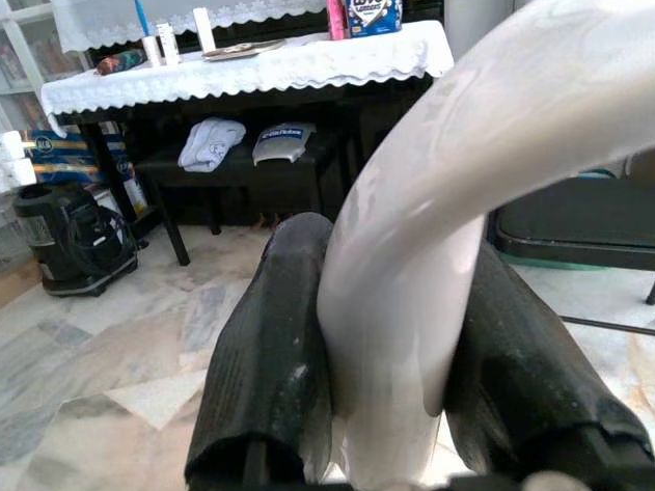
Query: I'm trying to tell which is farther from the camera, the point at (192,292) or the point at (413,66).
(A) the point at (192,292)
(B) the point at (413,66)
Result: A
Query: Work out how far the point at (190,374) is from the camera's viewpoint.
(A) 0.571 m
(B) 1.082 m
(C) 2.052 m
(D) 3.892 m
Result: B
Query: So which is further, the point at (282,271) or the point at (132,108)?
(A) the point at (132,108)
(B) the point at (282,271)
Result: A
